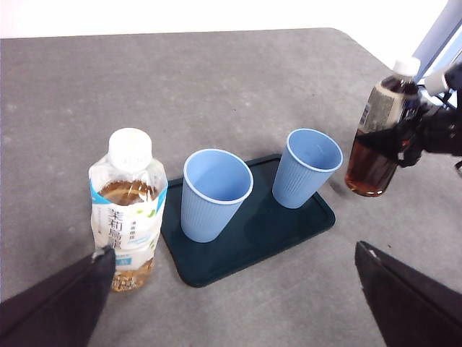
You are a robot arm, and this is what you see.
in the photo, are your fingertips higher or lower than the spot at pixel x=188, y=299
higher
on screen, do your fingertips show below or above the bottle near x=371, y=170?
below
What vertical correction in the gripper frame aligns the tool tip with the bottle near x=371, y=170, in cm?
down 10
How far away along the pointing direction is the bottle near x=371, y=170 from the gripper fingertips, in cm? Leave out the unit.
38
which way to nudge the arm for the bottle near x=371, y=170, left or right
right
